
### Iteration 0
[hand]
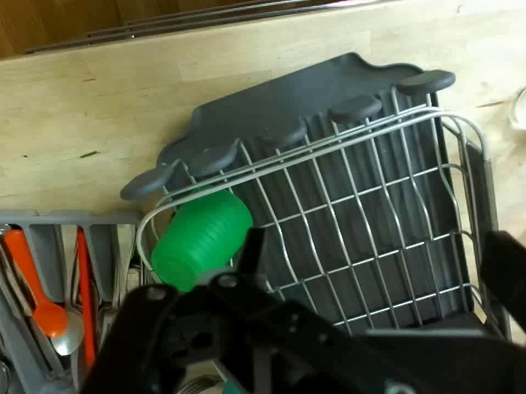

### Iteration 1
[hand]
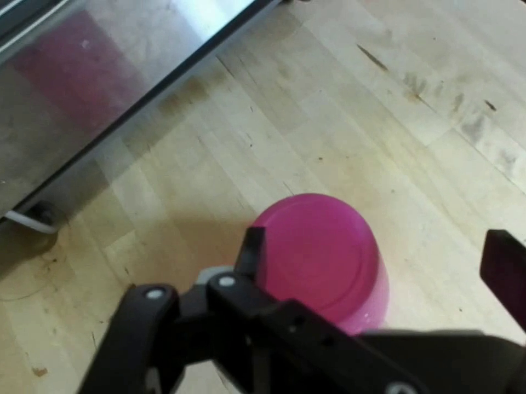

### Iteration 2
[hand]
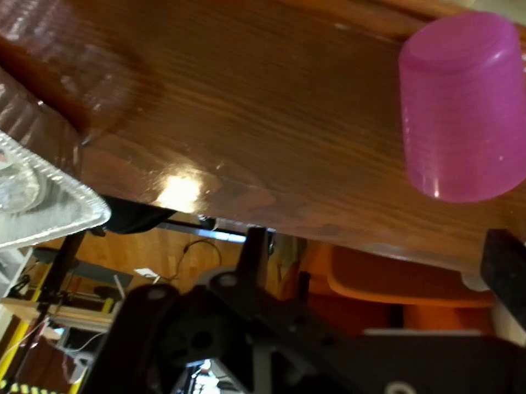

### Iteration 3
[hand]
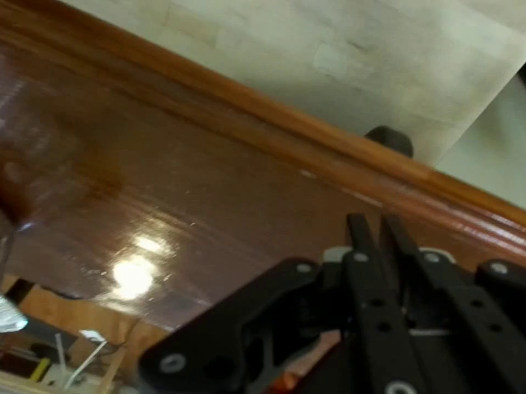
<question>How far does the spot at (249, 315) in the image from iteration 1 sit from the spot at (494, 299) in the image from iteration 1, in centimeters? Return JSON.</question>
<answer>{"result_cm": 18.6}</answer>
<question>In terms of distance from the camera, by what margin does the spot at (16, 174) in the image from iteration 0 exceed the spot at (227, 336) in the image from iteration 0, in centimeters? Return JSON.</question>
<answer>{"result_cm": 35.2}</answer>
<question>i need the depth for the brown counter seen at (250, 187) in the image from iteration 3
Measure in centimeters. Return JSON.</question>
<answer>{"result_cm": 24.3}</answer>
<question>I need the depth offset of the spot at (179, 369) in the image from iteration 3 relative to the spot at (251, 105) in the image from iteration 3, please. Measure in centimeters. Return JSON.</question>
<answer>{"result_cm": -14.6}</answer>
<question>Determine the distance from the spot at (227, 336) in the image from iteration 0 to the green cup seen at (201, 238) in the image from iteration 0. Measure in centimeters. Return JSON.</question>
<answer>{"result_cm": 24.9}</answer>
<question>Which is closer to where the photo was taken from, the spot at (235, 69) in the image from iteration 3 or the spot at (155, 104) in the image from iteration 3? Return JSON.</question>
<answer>{"result": "spot at (155, 104) in the image from iteration 3"}</answer>
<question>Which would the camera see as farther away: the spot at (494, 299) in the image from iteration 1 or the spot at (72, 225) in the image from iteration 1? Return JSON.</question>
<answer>{"result": "spot at (72, 225) in the image from iteration 1"}</answer>
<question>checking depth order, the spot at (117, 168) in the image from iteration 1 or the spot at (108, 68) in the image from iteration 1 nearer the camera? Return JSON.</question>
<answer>{"result": "spot at (108, 68) in the image from iteration 1"}</answer>
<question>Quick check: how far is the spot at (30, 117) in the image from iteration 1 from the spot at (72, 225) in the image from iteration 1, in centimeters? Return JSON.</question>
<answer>{"result_cm": 10.4}</answer>
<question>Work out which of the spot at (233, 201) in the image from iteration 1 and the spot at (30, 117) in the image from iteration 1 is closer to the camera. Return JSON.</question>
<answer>{"result": "spot at (30, 117) in the image from iteration 1"}</answer>
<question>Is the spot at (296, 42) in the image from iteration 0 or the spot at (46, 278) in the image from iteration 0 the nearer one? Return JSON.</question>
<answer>{"result": "spot at (296, 42) in the image from iteration 0"}</answer>
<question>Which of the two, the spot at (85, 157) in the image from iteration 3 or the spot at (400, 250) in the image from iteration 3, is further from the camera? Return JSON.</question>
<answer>{"result": "spot at (85, 157) in the image from iteration 3"}</answer>
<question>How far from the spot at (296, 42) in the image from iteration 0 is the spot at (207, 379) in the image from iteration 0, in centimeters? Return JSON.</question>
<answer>{"result_cm": 50.5}</answer>
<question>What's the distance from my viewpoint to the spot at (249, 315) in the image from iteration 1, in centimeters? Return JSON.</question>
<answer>{"result_cm": 9.6}</answer>
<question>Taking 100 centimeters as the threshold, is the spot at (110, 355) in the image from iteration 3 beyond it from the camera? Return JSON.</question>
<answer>{"result": true}</answer>
